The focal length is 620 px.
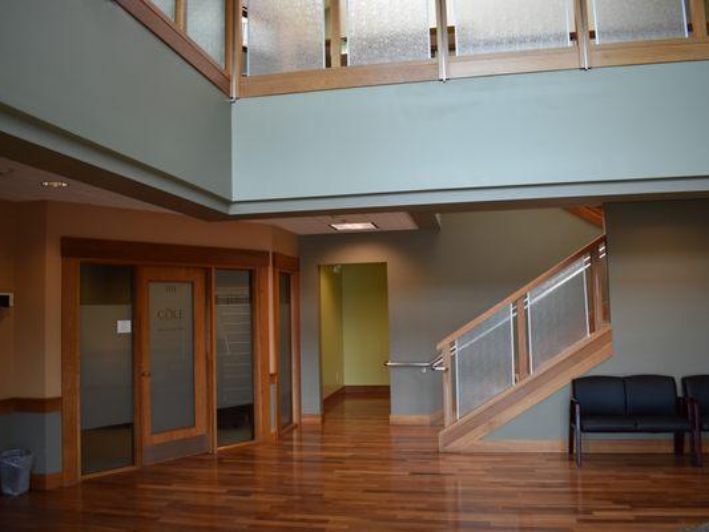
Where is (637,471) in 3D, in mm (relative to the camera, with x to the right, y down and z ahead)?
(2736, 1986, 6068)

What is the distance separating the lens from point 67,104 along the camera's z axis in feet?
10.3

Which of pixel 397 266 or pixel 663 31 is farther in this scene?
pixel 397 266

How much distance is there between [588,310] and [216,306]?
4316 millimetres

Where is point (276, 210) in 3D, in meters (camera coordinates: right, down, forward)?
(-0.69, -0.48, 5.41)

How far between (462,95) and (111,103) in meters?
2.78

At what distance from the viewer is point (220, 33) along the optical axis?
529 centimetres

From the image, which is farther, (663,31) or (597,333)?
(597,333)

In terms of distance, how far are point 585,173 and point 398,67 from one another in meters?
1.75

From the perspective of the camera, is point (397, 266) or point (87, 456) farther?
point (397, 266)

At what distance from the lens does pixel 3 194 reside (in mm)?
5666

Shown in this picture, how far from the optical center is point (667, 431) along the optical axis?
6129 millimetres

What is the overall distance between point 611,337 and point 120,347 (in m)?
5.29

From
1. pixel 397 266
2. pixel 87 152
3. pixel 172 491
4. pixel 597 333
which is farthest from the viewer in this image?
pixel 397 266

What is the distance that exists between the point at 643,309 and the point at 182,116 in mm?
5146

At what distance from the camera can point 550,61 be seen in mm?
5009

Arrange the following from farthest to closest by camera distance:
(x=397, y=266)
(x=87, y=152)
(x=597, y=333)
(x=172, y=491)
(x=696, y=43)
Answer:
(x=397, y=266) → (x=597, y=333) → (x=172, y=491) → (x=696, y=43) → (x=87, y=152)

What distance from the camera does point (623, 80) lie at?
4956 millimetres

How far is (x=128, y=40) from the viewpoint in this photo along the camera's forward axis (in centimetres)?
374

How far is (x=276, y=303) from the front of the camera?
825cm

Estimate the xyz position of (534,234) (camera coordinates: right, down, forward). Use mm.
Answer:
(2581, -450, 8998)

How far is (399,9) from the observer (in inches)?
210

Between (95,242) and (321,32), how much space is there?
3.07 m
